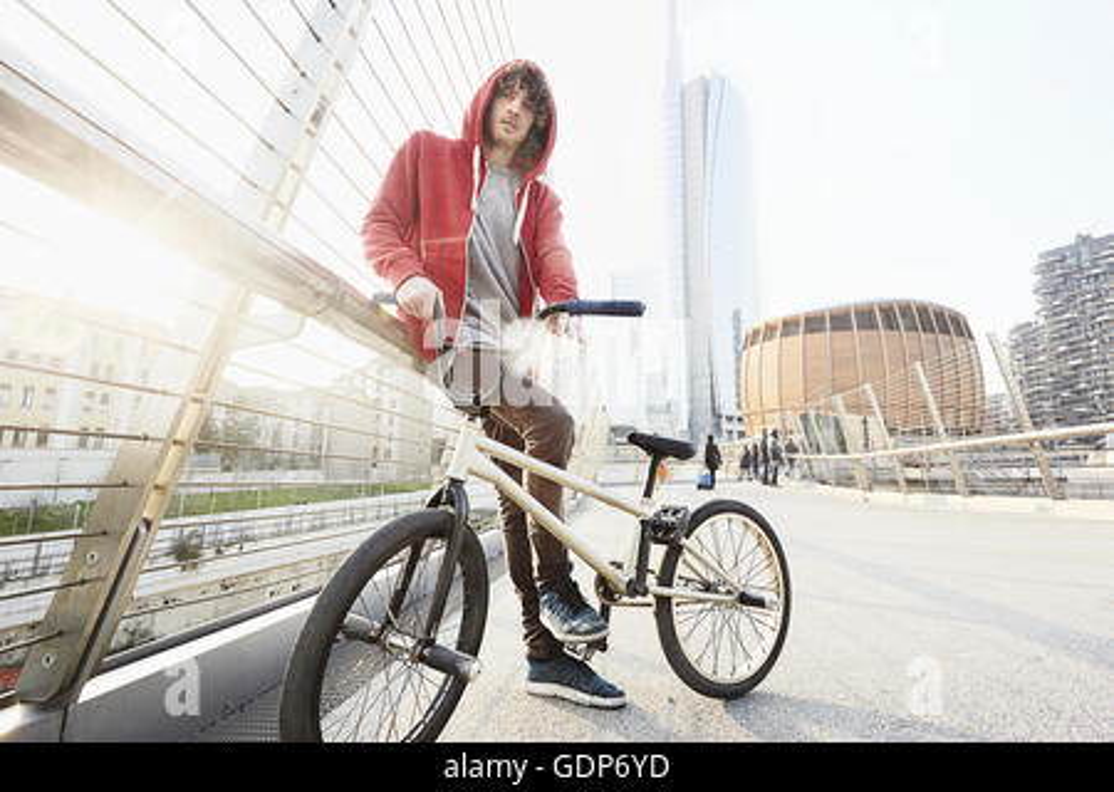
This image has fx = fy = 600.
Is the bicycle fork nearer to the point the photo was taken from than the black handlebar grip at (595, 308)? Yep.
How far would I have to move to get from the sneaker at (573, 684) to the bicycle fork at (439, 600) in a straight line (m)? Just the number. 0.50
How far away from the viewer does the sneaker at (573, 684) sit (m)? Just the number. 1.47
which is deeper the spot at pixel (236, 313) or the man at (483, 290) man at (483, 290)
